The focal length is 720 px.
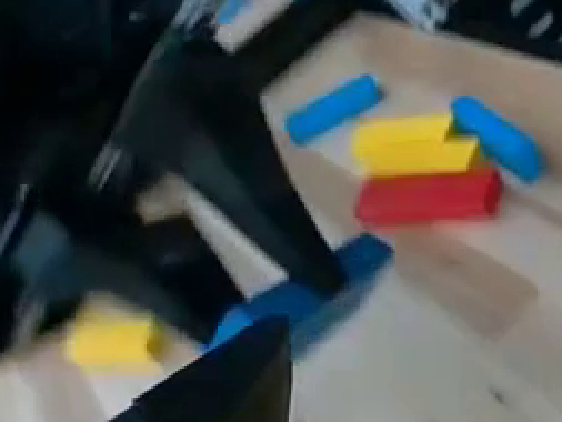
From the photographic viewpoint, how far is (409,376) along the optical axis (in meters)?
0.355

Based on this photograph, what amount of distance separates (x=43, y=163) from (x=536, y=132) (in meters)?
0.309

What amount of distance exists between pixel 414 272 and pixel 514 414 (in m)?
0.112

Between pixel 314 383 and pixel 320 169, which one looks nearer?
pixel 314 383

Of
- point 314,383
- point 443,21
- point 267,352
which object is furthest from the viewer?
point 443,21

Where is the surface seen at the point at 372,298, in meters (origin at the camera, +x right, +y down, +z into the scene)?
(0.052, 0.050, 0.406)

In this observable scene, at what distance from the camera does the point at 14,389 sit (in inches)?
21.09

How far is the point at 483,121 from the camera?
1.377 feet

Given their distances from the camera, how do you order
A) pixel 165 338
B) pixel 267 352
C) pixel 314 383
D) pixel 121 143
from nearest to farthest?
1. pixel 267 352
2. pixel 121 143
3. pixel 314 383
4. pixel 165 338

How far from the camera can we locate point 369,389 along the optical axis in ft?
1.192

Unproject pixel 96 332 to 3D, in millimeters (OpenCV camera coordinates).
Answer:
(-122, 82, 502)

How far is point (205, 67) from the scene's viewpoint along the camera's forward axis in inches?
7.96

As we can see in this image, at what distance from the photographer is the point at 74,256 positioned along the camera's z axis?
21.6 centimetres

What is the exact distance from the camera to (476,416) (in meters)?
0.320

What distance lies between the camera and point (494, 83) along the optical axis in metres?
0.483

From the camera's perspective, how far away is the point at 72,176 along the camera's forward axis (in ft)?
0.740

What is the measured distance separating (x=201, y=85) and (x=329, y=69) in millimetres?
428

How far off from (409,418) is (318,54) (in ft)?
1.291

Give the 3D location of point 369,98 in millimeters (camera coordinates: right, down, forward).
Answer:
(68, -84, 540)

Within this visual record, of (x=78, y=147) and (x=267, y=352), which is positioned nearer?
(x=267, y=352)

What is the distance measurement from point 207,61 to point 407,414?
21.2 centimetres

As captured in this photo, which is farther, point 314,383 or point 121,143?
point 314,383

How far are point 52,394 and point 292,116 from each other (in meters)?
0.262
